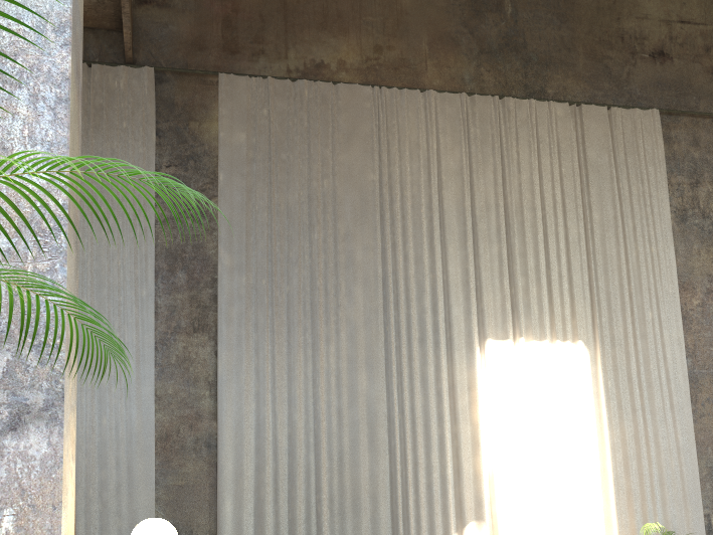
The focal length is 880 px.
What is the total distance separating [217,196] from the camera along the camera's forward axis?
45.9 feet

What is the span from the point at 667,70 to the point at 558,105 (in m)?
2.48

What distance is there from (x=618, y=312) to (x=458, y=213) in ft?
10.3

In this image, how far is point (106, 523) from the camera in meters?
11.9

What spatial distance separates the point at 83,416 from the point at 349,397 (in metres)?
3.84

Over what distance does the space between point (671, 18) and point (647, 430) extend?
782 centimetres

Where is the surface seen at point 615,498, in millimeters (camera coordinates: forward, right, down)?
(13466, 4081, 3596)

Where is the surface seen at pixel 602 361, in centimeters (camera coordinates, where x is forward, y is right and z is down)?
(1433, 403, 152)

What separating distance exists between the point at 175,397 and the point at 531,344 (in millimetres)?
5651

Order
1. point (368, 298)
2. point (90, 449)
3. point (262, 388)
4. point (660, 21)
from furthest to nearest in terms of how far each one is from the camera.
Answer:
point (660, 21) → point (368, 298) → point (262, 388) → point (90, 449)

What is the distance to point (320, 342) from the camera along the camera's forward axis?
43.8ft

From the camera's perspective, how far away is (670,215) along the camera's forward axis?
15.5 meters

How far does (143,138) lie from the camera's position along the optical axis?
13.9 metres

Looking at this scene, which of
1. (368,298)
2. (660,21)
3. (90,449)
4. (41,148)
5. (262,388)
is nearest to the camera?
(41,148)

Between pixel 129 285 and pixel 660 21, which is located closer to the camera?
pixel 129 285

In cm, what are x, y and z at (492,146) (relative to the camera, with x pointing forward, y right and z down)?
(1517, 226, -198)

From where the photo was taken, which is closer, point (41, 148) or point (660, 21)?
point (41, 148)

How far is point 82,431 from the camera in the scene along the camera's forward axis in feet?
40.1

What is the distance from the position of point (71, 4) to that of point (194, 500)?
884cm

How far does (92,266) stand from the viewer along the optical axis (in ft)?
42.7

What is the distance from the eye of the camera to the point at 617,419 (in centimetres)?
1403

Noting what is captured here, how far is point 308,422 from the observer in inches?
511

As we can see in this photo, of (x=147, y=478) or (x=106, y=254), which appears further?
(x=106, y=254)
